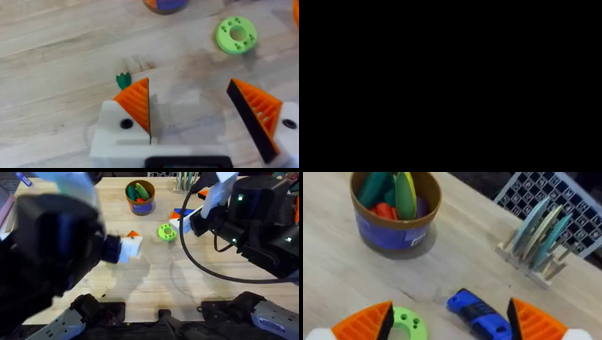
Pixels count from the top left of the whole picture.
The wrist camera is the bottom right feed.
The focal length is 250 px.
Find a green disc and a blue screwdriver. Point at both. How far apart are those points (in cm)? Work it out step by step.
Green disc: at (400, 336), depth ≈ 36.8 cm
Blue screwdriver: at (484, 325), depth ≈ 37.9 cm
Difference in the image plane ≈ 12.6 cm
Depth difference = 37.9 - 36.8 = 1.1 cm
Total distance = sqrt(difference in the image plane^2 + depth difference^2) = sqrt(12.6^2 + 1.1^2) = 12.6 cm
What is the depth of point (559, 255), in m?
0.53
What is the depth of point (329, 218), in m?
0.44
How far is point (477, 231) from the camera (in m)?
0.51
